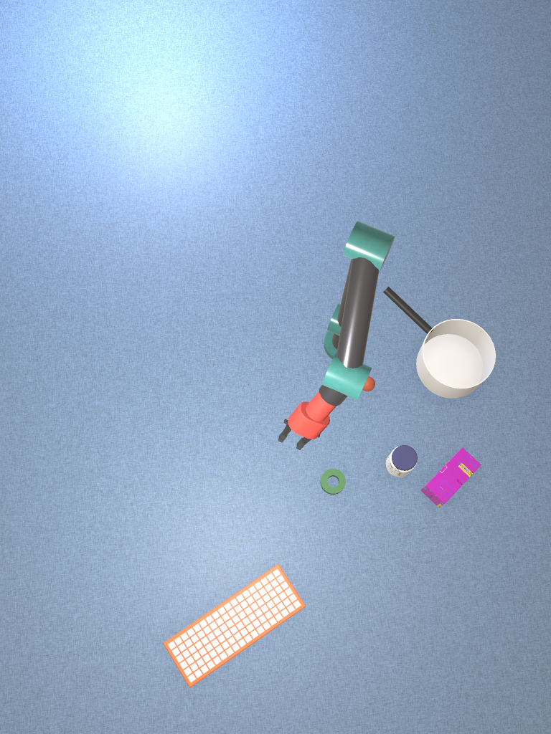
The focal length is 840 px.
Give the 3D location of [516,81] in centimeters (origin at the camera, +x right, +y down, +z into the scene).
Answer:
(76.9, -91.1, 266.2)

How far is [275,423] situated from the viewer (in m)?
2.33

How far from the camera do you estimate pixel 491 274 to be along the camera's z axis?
8.098 ft

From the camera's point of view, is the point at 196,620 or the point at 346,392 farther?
the point at 196,620

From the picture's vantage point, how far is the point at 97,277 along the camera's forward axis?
2.45 meters

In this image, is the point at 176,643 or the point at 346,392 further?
the point at 176,643

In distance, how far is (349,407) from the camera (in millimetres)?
2347

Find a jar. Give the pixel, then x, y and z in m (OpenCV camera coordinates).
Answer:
(401, 461), at (0.331, 0.248, 2.193)

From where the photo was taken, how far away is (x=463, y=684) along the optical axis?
2.14m

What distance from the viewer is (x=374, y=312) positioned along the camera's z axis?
7.971 ft

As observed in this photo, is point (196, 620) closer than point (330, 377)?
No

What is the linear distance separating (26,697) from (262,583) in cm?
65.8

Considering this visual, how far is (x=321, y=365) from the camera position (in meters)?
2.38

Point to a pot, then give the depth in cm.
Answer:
(450,354), 239.1 cm

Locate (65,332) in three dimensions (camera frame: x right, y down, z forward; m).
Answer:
(-0.603, -0.098, 2.402)

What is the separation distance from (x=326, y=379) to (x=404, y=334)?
67.5cm

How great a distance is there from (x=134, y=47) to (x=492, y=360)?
1508 millimetres

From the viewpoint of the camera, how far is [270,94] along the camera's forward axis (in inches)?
103.91

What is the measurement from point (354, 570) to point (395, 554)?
0.392 feet
